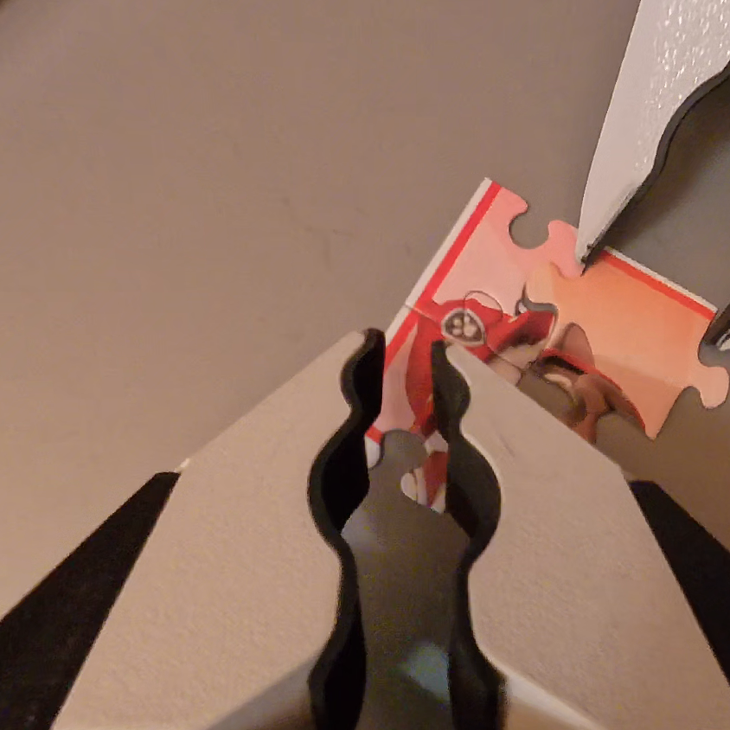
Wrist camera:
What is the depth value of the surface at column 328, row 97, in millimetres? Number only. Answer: 188
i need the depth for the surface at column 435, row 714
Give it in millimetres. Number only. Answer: 139
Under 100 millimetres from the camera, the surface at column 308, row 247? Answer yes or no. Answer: no
